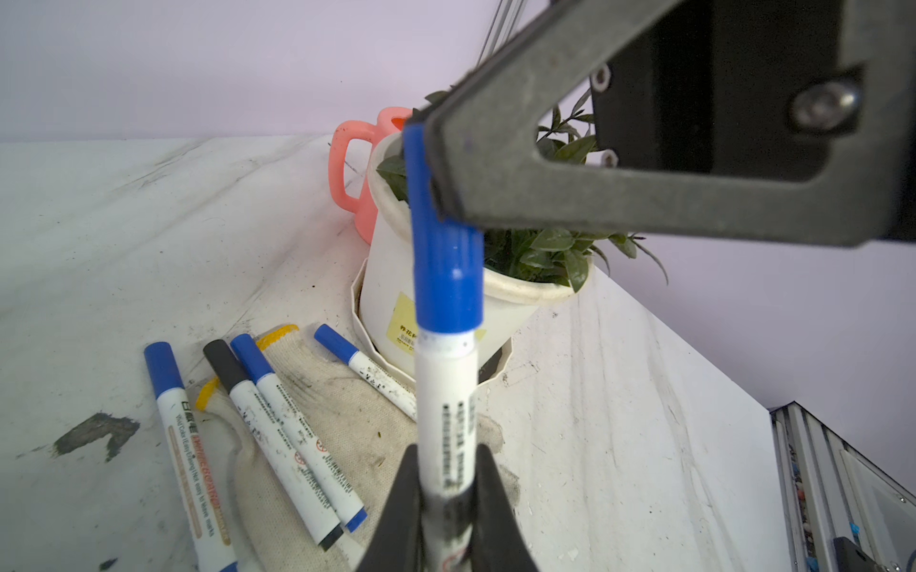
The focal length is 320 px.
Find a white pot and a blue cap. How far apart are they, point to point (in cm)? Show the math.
White pot: at (513, 299), depth ≈ 17.2 cm
Blue cap: at (332, 340), depth ≈ 24.9 cm
Gap across the image ≈ 12.9 cm
Depth gap = 24.9 - 17.2 = 7.7 cm
Straight-line distance = sqrt(gap across the image^2 + depth gap^2) = sqrt(12.9^2 + 7.7^2) = 15.0 cm
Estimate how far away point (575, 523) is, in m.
0.248
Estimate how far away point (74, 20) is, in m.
0.254
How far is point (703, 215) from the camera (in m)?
0.055
